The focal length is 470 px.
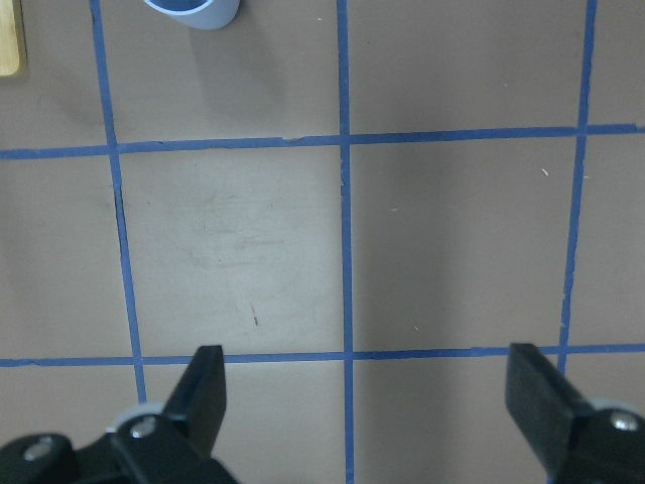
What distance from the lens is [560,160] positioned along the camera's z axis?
47.8 centimetres

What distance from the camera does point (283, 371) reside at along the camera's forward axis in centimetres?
53.2

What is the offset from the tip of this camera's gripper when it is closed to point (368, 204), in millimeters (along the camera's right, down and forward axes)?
(28, -76, 331)

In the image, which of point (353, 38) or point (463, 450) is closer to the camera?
point (353, 38)

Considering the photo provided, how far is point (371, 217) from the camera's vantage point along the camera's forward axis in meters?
0.493

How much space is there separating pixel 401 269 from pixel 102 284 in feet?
1.065

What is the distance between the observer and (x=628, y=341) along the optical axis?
519 millimetres

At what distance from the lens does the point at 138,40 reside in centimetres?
45.8

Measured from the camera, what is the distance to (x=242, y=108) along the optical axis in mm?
471

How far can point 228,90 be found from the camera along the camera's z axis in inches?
18.40

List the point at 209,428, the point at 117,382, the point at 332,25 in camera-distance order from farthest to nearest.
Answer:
1. the point at 117,382
2. the point at 332,25
3. the point at 209,428

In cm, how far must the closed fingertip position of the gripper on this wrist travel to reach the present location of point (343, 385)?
39.6

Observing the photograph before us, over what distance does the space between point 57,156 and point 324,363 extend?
35.6 cm

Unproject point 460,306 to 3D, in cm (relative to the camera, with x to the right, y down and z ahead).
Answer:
(14.1, 7.1, 51.3)

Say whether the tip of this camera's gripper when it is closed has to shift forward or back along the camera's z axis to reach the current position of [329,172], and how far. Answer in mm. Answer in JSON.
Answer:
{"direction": "forward", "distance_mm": 324}

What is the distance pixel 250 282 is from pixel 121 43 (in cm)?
27.0

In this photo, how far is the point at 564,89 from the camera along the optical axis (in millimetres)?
463

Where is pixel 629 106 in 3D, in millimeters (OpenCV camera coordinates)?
(296, -133, 466)

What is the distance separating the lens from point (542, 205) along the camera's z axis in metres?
0.488

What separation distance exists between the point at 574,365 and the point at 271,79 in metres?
0.450

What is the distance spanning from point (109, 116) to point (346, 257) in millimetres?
280

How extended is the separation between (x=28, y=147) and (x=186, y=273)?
0.204 metres

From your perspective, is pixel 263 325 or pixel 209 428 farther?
pixel 263 325

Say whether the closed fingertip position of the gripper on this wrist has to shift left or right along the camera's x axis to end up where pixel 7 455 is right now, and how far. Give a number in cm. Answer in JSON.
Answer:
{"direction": "left", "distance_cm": 7.4}

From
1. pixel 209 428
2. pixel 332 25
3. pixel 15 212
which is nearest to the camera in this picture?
pixel 209 428

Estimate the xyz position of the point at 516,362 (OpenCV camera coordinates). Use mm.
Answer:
(54, 35, 136)
